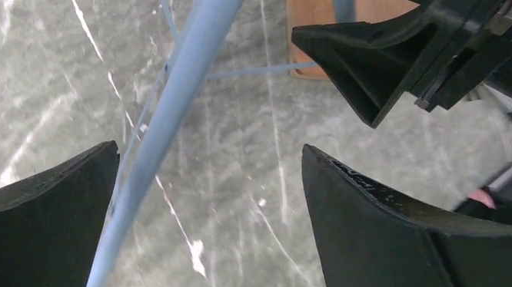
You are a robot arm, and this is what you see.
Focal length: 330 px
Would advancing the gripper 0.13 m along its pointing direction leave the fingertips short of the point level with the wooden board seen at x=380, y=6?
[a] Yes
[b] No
a
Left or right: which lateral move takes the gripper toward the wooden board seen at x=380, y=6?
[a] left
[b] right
b
